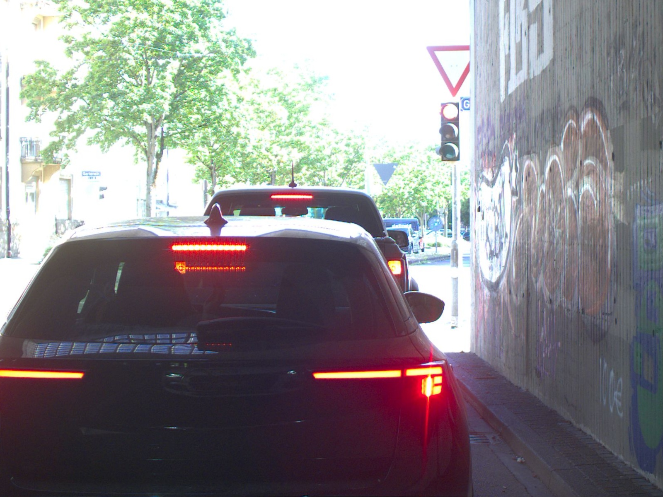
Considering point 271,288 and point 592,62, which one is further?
point 592,62

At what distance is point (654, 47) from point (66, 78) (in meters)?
50.0

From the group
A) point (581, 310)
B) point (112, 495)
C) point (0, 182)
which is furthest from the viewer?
point (0, 182)

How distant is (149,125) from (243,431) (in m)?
60.6

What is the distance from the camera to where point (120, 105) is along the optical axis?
53.3m

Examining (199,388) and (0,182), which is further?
(0,182)

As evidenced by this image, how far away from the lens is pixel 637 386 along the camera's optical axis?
8278 mm

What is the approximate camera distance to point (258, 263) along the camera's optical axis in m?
4.71

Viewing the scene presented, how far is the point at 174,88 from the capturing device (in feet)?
178

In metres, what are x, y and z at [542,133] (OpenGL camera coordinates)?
(1.74, 0.94, -11.69)

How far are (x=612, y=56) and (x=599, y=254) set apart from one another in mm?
1332

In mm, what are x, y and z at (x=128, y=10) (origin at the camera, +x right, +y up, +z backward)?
(-7670, 8940, -53714)

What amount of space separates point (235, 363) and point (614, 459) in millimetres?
4816

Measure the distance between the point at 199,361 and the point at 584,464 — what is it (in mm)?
4754

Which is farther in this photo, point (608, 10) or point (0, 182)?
point (0, 182)

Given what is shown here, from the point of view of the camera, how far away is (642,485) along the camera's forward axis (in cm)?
782

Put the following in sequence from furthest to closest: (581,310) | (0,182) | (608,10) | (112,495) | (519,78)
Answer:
(0,182) → (519,78) → (581,310) → (608,10) → (112,495)

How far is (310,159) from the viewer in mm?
78161

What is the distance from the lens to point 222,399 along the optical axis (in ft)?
14.0

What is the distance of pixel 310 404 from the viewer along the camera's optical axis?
4.30 meters

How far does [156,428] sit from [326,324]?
645mm

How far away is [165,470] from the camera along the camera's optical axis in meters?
4.29

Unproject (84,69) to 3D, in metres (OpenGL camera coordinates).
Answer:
(-10.43, 7.51, -60.12)
